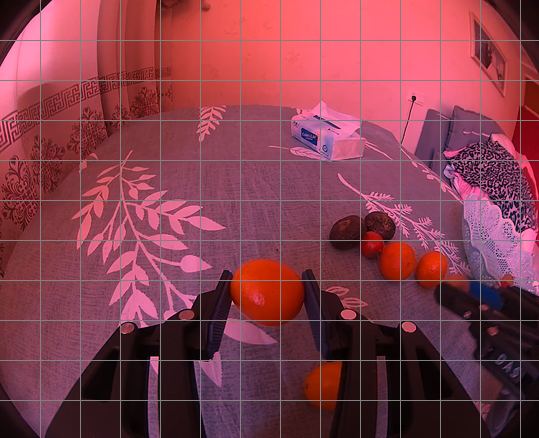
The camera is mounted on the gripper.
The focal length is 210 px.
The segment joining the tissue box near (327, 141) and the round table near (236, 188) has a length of 18 cm.
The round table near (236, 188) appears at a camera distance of 26 cm.
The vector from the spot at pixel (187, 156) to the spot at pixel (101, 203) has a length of 15 cm.
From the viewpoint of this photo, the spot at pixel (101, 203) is 21 cm away.
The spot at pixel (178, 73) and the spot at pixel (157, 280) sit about 109 cm from each other.
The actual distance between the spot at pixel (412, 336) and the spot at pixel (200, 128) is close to 45 cm.
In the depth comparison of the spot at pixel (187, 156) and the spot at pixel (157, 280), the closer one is the spot at pixel (157, 280).
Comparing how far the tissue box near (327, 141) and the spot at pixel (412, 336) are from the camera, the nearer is the spot at pixel (412, 336).
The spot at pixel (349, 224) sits 19 cm from the camera.
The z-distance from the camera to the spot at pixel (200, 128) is 39 cm.
